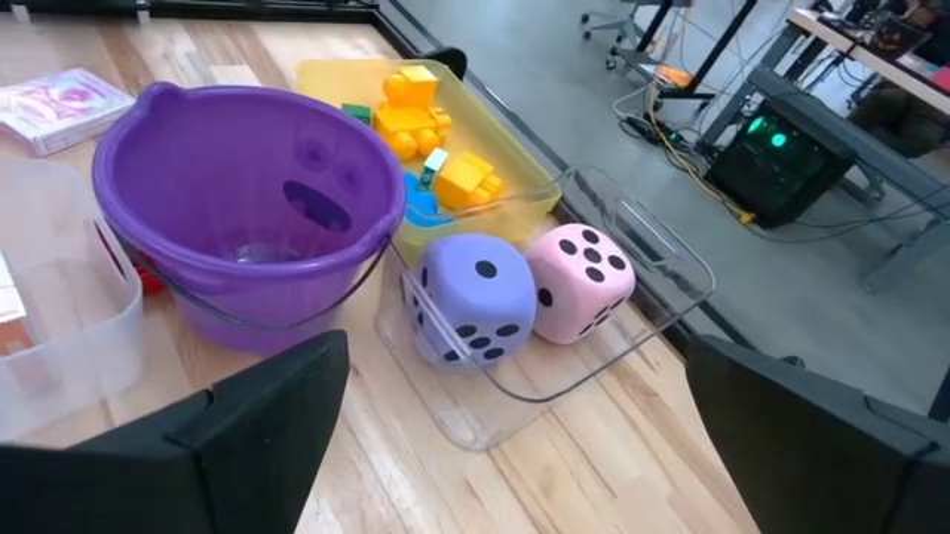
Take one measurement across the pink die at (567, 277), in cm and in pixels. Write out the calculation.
Real size ≈ 8.8 cm
Edge pixels: (539, 240), (601, 321)
Size in the image = √((601 - 539)² + (321 - 240)²) = 102 px
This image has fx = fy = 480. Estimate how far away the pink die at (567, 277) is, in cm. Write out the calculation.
Depth = focal length · real size / size in the image = 480 · 8.8 / 102 = 41.4 cm
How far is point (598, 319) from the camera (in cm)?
42.6
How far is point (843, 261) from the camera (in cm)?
265.8
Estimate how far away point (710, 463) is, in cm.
41.5
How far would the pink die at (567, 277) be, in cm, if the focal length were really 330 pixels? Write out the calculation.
Depth = focal length · real size / size in the image = 330 · 8.8 / 102 = 28.5 cm
